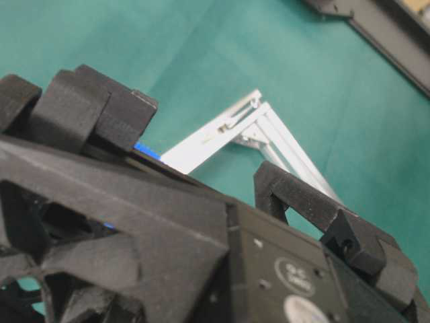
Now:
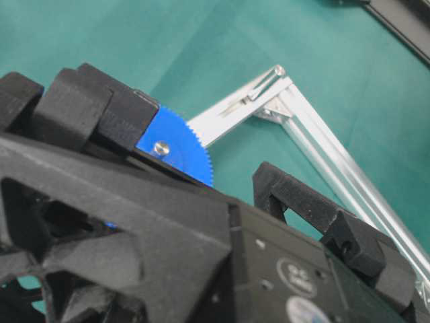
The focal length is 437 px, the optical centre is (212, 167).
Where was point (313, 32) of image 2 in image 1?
[293, 52]
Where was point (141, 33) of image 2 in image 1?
[120, 56]
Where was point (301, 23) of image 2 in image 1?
[281, 42]
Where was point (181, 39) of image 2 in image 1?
[161, 61]
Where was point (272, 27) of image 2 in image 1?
[252, 48]
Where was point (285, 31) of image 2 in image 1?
[266, 52]
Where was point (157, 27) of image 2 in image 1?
[137, 48]
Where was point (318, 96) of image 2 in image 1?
[297, 119]
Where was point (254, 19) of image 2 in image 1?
[234, 39]
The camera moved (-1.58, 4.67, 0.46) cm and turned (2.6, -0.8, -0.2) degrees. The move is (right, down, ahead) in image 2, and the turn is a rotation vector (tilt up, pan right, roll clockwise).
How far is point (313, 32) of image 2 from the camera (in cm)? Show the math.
Match in image 1: (293, 52)
Lens distortion: small
Without the rotation = (293, 52) rotated by (-2.6, 0.8, 0.2) degrees = (299, 73)
Disparity in y = 73 - 32 = 41 px
Pixels from centre = 73 - 167 = -94 px
Depth = (focal length × move down - pixels from centre × move ahead) / disparity = (437 × 4.67 - (-94) × 0.46) / 41 = (2040.79 - (-43.24)) / 41 = 2084.03 / 41 = 50.8 cm
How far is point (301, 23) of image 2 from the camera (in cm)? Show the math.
Match in image 1: (281, 42)
Lens distortion: small
Without the rotation = (281, 42) rotated by (-2.6, 0.8, 0.2) degrees = (287, 63)
Disparity in y = 63 - 23 = 40 px
Pixels from centre = 63 - 167 = -104 px
Depth = (focal length × move down - pixels from centre × move ahead) / disparity = (437 × 4.67 - (-104) × 0.46) / 40 = (2040.79 - (-47.84)) / 40 = 2088.63 / 40 = 52.2 cm
